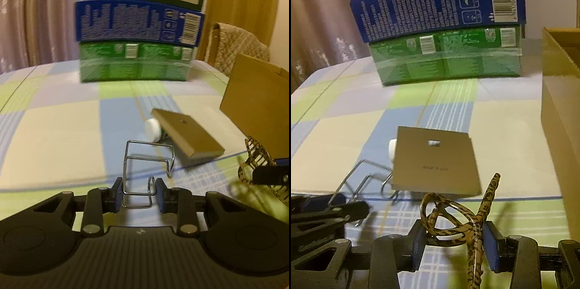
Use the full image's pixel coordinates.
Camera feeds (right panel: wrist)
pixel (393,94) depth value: 43.2 cm
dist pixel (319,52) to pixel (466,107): 156.0 cm
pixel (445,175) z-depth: 24.2 cm
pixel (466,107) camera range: 35.4 cm
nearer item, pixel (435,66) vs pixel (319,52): pixel (435,66)
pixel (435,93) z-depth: 40.3 cm
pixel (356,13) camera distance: 36.1 cm
